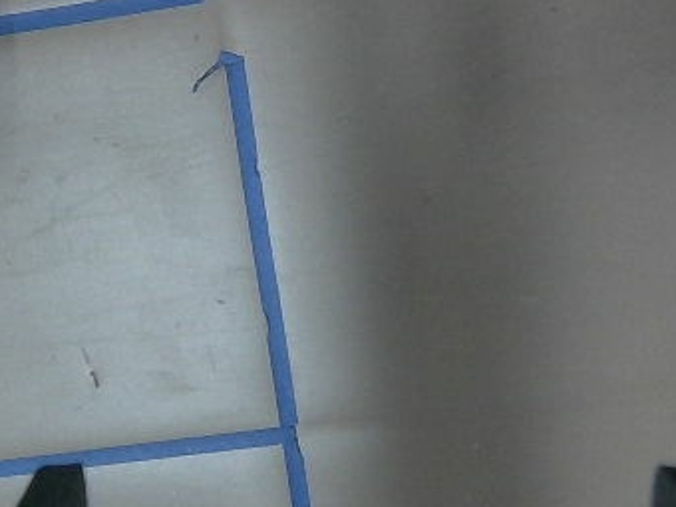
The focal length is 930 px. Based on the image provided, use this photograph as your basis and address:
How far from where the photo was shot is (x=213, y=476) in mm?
499

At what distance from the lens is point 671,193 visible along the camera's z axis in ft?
1.528

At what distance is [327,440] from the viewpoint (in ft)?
1.623

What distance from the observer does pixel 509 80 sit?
17.83 inches

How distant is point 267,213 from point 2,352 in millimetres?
159

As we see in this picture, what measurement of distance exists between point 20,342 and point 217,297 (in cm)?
10.8

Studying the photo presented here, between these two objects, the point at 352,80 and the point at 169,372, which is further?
the point at 169,372

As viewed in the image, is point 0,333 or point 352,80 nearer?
point 352,80

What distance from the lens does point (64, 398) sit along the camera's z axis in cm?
49.1

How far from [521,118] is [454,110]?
1.30 inches

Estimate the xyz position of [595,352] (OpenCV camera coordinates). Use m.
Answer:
(0.130, 0.050, 0.484)

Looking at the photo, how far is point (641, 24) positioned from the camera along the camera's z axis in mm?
447

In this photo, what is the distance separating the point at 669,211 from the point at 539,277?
0.231 feet

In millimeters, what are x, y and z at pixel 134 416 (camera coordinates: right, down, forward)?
(-108, 86, 493)

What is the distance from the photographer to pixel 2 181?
46.5 centimetres

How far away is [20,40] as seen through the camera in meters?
0.449

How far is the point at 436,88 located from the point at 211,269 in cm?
14.5

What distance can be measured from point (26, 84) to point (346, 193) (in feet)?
0.558

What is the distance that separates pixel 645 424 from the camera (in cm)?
49.3

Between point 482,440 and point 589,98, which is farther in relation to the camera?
point 482,440

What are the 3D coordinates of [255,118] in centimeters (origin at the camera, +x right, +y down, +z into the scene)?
(-4.1, -6.7, 45.8)
